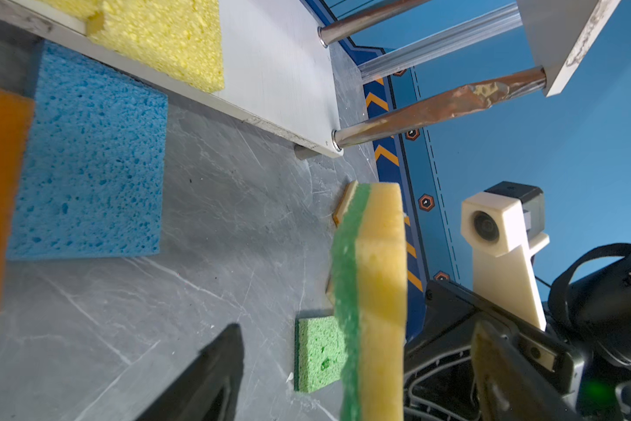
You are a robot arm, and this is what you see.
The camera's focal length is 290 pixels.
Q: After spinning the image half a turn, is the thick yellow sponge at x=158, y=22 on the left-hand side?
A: No
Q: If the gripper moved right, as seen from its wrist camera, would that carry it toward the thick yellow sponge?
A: No
